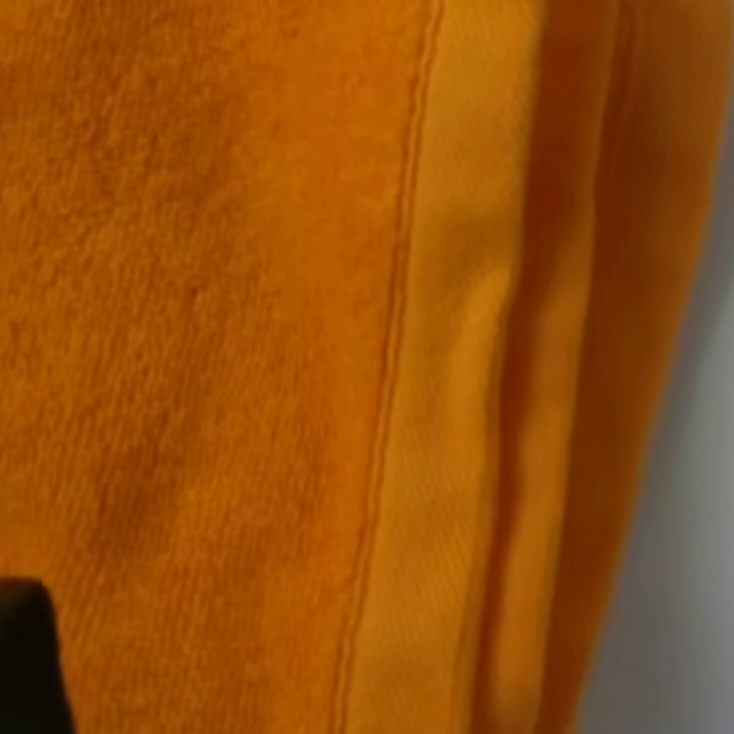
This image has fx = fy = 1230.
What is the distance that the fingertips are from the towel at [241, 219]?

9.1 centimeters.

